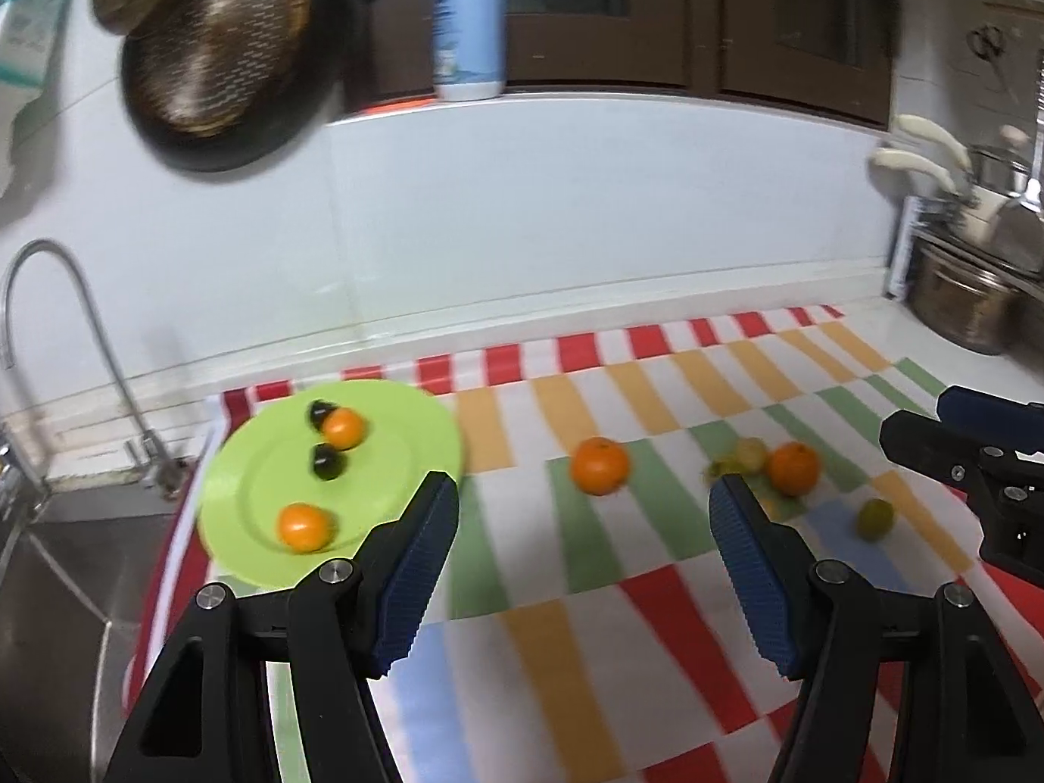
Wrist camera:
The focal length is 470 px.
Q: Determine whether the orange fruit at <599, 466> is narrower than 87 millimeters.
A: yes
Q: how far the green plate at <258, 473> from the orange fruit at <599, 466>
A: 274 millimeters
Q: How far does the orange fruit at <599, 466> lie from the point of view of this shot?
A: 299 millimeters
